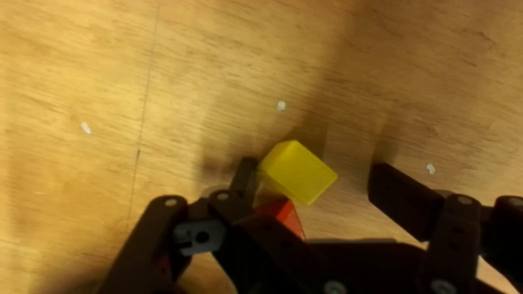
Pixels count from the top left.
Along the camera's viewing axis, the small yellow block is 13.5 cm out.
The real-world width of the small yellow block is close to 3.1 cm.
